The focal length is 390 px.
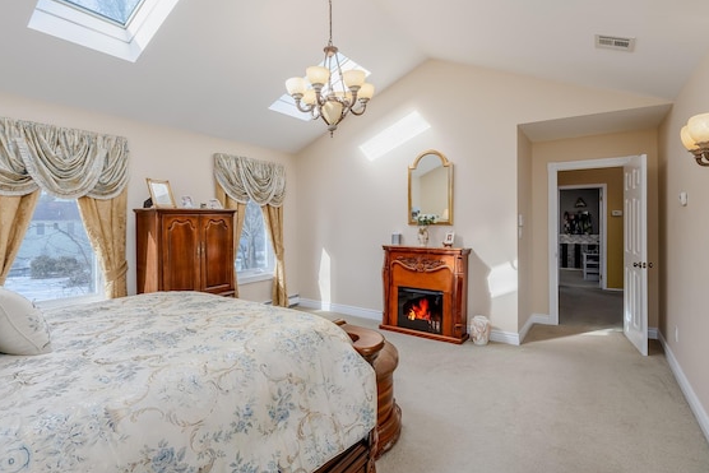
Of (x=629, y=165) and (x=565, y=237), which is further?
(x=565, y=237)

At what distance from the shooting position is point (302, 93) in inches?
111

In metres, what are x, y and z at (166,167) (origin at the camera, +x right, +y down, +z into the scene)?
(-2.04, -0.75, 4.17)

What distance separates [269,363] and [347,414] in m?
0.46

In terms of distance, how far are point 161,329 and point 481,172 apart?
3642 millimetres

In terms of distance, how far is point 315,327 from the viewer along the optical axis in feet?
5.80

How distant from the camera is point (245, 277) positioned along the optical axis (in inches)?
201

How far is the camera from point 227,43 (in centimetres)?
340

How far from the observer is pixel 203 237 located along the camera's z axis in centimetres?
399

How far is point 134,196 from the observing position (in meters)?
3.87

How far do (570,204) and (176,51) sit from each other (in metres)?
9.64

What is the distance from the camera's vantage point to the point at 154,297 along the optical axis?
241 centimetres

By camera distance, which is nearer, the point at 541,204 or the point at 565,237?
the point at 541,204

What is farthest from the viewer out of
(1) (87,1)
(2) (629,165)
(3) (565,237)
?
(3) (565,237)

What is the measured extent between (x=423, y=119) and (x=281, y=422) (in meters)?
4.02

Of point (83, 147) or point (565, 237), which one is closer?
point (83, 147)

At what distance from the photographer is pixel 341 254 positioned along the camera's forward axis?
5433mm

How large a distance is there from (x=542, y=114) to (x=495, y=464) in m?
3.31

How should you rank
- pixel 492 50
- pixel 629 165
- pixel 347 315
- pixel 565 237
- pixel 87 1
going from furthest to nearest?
pixel 565 237, pixel 347 315, pixel 629 165, pixel 492 50, pixel 87 1

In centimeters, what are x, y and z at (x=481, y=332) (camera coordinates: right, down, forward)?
(135, 101, 414)

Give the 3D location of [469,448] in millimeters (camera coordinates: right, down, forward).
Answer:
(670, 1225, 2281)

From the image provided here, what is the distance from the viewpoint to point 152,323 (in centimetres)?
183

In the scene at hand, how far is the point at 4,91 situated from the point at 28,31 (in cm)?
65
